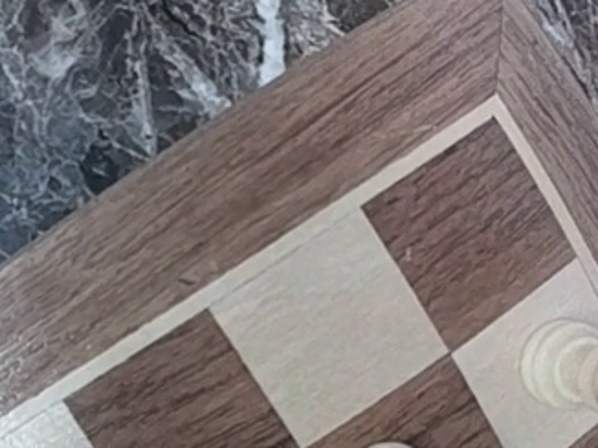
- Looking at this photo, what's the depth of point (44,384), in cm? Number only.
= 10.0
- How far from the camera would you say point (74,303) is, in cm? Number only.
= 10.1
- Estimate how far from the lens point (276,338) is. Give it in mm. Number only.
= 105
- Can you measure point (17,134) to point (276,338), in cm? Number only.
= 7.2
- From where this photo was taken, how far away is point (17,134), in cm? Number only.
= 12.6
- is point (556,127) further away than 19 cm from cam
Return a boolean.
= false
